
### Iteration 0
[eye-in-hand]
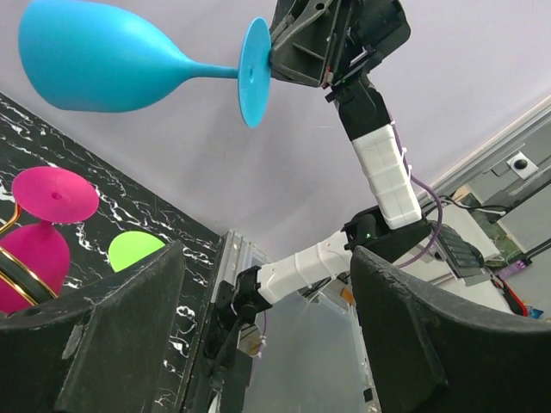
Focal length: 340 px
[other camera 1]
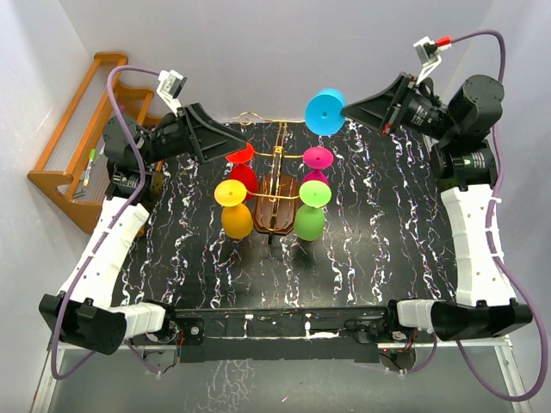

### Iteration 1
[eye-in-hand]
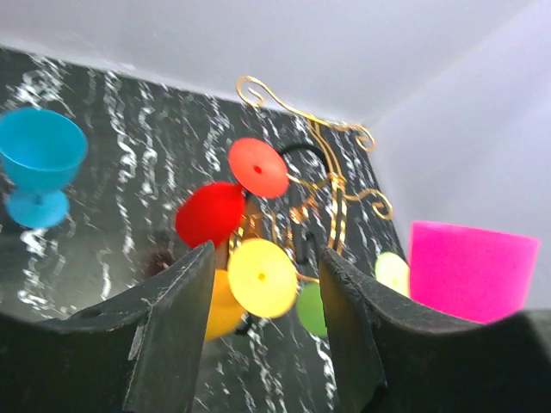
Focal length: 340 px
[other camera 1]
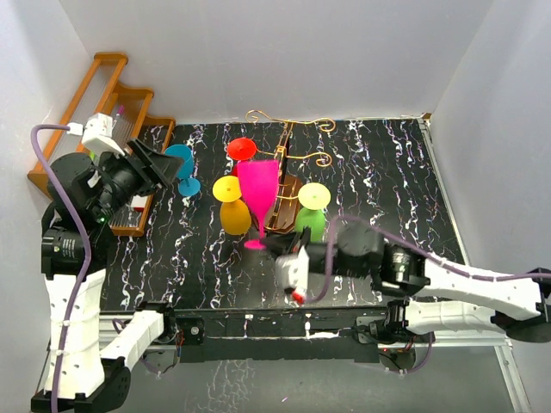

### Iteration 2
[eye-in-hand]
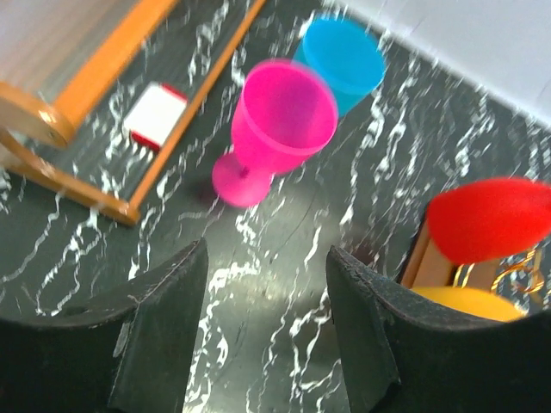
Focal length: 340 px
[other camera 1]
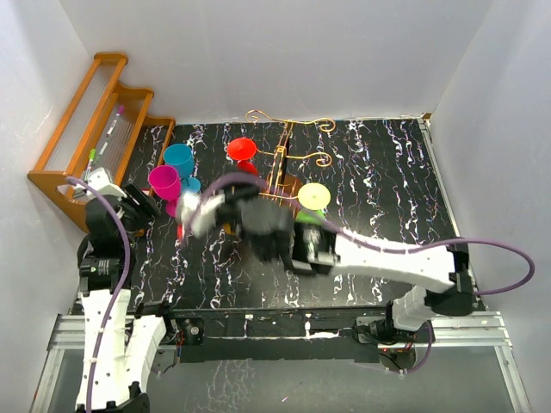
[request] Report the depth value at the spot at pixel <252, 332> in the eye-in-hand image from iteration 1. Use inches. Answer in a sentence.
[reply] From the lens, the spot at pixel <252, 332> in the eye-in-hand image from iteration 1 is about 23.1 inches away.
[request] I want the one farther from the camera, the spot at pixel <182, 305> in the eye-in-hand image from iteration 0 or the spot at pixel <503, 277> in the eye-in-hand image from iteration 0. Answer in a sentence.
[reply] Depth comparison of the spot at pixel <182, 305> in the eye-in-hand image from iteration 0 and the spot at pixel <503, 277> in the eye-in-hand image from iteration 0: the farther is the spot at pixel <503, 277> in the eye-in-hand image from iteration 0.
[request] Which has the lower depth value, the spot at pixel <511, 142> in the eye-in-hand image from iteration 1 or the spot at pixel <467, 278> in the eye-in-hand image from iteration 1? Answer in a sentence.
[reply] In the comparison between the spot at pixel <511, 142> in the eye-in-hand image from iteration 1 and the spot at pixel <467, 278> in the eye-in-hand image from iteration 1, the closer to the camera is the spot at pixel <467, 278> in the eye-in-hand image from iteration 1.
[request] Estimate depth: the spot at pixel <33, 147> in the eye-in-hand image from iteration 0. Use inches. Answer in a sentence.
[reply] The camera is separated from the spot at pixel <33, 147> in the eye-in-hand image from iteration 0 by 27.1 inches.
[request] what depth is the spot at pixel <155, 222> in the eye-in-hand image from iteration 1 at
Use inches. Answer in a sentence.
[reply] The spot at pixel <155, 222> in the eye-in-hand image from iteration 1 has a depth from the camera of 22.6 inches.
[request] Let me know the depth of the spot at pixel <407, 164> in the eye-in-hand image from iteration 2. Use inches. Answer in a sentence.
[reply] The range from the camera to the spot at pixel <407, 164> in the eye-in-hand image from iteration 2 is 20.3 inches.
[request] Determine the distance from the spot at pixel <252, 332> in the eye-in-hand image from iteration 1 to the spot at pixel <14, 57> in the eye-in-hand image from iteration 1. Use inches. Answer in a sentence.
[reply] The spot at pixel <252, 332> in the eye-in-hand image from iteration 1 and the spot at pixel <14, 57> in the eye-in-hand image from iteration 1 sit about 24.3 inches from each other.
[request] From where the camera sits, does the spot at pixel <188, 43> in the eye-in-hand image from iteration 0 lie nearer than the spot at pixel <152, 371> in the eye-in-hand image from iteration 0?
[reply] no
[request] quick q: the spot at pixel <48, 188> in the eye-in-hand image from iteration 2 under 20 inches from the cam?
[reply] yes
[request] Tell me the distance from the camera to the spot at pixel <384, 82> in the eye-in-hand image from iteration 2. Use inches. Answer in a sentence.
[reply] The distance from the camera to the spot at pixel <384, 82> in the eye-in-hand image from iteration 2 comes out to 21.6 inches.
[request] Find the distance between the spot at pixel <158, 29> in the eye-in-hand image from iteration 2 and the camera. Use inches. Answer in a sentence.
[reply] Seen from the camera, the spot at pixel <158, 29> in the eye-in-hand image from iteration 2 lies at a depth of 17.4 inches.
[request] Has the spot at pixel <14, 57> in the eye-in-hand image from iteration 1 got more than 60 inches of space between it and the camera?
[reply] no
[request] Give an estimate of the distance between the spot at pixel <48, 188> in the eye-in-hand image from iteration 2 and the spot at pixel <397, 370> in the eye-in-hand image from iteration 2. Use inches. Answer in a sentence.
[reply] The distance separating the spot at pixel <48, 188> in the eye-in-hand image from iteration 2 and the spot at pixel <397, 370> in the eye-in-hand image from iteration 2 is roughly 15.2 inches.
